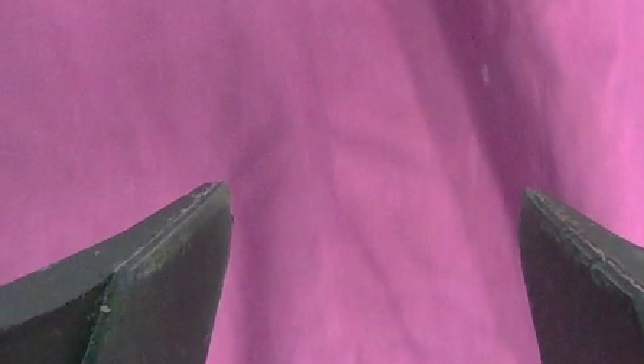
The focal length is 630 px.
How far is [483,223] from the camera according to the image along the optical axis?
0.27m

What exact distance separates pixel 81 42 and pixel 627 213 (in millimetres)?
206

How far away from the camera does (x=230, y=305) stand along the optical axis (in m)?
0.25

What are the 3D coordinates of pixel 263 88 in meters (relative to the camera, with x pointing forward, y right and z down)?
(0.243, -0.022, -0.036)

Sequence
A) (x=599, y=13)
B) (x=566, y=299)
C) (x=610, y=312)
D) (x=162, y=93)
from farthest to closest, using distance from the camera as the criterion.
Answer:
(x=162, y=93) > (x=599, y=13) > (x=566, y=299) > (x=610, y=312)

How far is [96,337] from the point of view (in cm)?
8.5

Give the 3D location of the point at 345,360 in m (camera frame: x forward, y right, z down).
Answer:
(0.249, 0.010, 0.069)

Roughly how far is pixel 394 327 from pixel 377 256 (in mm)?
29

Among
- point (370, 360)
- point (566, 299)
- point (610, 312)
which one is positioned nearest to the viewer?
point (610, 312)

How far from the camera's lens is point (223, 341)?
0.809 ft

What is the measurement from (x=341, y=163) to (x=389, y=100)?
0.03 m

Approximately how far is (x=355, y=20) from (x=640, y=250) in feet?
0.59

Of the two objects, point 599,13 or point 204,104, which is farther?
point 204,104

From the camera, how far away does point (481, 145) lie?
0.25 metres

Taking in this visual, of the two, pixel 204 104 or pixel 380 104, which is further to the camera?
pixel 380 104

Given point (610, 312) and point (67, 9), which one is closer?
point (610, 312)

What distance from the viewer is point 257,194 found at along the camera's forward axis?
24.6 centimetres

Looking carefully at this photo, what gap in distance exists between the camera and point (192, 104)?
0.23 m

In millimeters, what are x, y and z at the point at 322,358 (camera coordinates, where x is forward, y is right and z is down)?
(248, 1, 67)

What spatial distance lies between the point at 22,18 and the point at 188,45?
0.179 feet

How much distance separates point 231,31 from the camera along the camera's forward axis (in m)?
0.24

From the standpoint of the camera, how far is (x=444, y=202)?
264 mm

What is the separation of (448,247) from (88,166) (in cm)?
14.3
